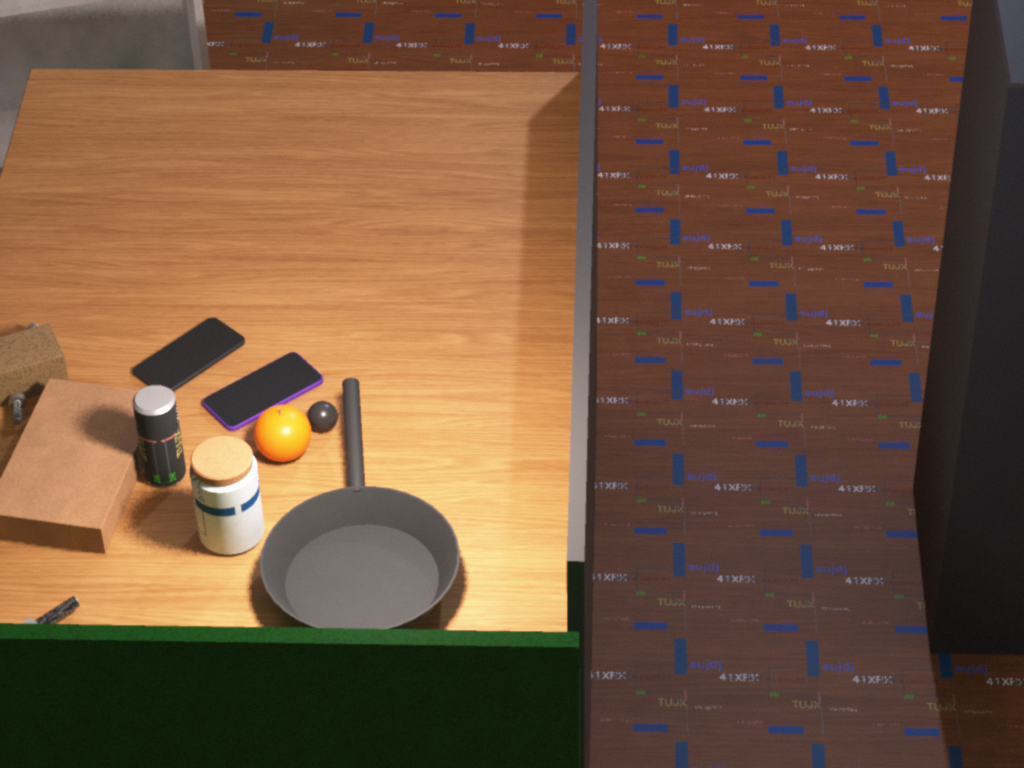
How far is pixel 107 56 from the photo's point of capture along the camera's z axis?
442.4cm

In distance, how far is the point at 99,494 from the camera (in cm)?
320.5

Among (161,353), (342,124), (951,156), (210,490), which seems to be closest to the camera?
(210,490)

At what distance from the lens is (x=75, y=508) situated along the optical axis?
3189 mm

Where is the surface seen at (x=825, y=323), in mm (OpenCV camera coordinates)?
(541, -104, 4495)

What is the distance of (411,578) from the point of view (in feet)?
10.331

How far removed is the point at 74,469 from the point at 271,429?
249mm

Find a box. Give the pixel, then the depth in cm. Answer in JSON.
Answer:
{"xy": [72, 468], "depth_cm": 323.9}

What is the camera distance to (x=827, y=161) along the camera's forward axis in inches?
189.70

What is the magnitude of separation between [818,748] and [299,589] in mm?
1024

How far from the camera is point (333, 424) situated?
10.911 ft

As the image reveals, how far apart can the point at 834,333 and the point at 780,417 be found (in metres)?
0.232

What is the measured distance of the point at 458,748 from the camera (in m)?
2.657

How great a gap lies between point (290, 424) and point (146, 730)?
685 millimetres

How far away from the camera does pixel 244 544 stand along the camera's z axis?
3.176 meters

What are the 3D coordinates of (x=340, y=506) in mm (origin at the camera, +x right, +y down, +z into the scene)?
(-211, 151, 3207)

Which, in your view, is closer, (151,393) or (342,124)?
(151,393)

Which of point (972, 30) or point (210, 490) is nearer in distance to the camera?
point (210, 490)
